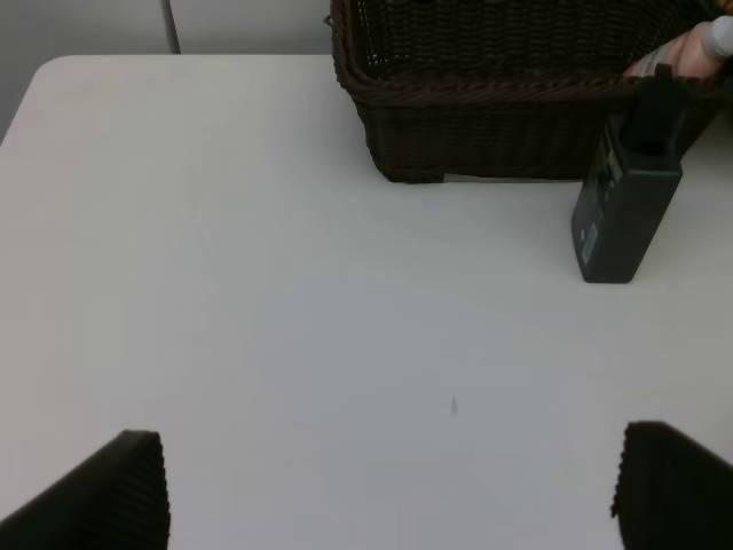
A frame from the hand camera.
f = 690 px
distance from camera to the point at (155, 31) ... 26.1 in
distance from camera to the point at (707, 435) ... 16.0 in
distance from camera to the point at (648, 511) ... 4.4 in
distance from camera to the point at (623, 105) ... 18.3 in
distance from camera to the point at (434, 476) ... 15.2 in
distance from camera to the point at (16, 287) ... 18.3 in
